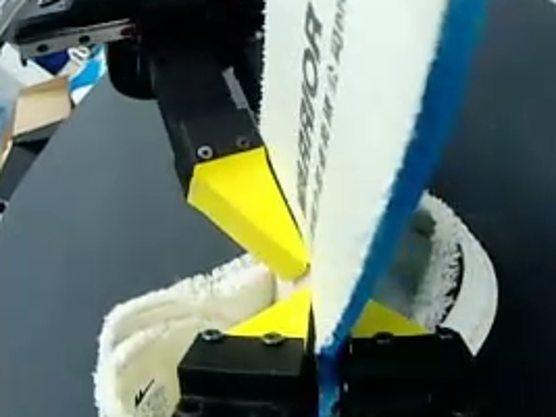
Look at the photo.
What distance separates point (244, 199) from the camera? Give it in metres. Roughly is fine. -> 0.12 m
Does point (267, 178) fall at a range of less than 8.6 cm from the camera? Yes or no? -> no
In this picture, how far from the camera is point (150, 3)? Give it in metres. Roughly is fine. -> 0.13 m
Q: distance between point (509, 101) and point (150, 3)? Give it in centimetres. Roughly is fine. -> 17 cm
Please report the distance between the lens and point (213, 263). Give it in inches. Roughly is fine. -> 11 in
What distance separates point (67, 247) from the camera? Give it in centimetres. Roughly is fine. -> 43 cm
